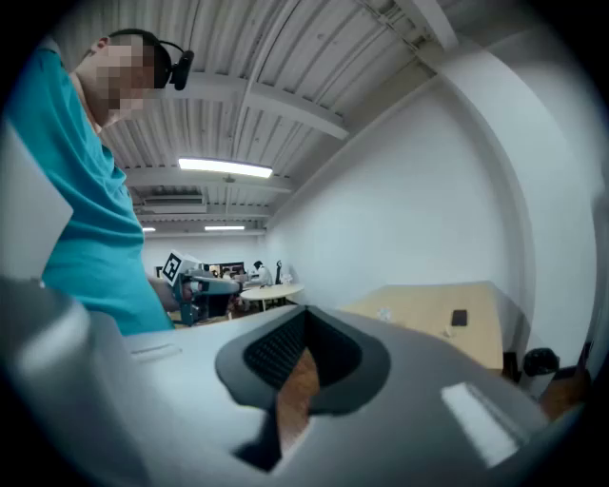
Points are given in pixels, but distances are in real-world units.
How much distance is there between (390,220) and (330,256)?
3.834 feet

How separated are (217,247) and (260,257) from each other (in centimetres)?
180.8

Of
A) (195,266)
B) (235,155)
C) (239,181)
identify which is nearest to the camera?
(195,266)

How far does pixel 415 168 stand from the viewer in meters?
1.117

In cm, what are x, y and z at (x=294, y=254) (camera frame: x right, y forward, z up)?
(-27.3, 350.2, -38.3)

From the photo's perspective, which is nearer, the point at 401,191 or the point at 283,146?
the point at 401,191

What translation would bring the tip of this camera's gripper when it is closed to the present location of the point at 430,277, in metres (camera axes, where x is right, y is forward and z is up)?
(1.162, 0.946, -0.302)

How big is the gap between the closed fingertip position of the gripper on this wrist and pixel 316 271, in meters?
2.680

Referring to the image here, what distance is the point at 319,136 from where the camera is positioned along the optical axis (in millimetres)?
2018

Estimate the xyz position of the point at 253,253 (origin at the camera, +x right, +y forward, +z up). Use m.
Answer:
(-2.209, 5.862, -0.619)

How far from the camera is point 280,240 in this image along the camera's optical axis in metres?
4.304

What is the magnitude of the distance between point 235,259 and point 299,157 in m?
4.690

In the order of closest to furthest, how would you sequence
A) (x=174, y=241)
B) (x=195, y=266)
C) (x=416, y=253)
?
(x=195, y=266), (x=416, y=253), (x=174, y=241)

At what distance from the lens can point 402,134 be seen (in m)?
1.156

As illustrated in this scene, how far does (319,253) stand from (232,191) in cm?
272.4

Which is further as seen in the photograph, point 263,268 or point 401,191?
point 263,268

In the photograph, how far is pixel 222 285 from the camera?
0.842 feet

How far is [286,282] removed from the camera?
7.694 ft

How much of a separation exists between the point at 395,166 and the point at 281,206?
10.022 feet

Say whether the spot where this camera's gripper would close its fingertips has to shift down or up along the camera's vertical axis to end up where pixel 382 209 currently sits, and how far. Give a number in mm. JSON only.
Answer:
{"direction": "up", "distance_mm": 386}

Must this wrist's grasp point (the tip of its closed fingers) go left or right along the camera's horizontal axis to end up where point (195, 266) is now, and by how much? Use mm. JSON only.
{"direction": "left", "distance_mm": 266}

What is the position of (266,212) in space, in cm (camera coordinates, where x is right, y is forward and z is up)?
(-129.4, 465.6, 88.4)

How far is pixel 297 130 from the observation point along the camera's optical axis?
6.043ft

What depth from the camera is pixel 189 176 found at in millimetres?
2060

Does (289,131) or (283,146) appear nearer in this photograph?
(289,131)

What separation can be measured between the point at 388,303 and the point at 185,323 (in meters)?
1.148

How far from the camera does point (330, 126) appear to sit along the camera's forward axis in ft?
4.912
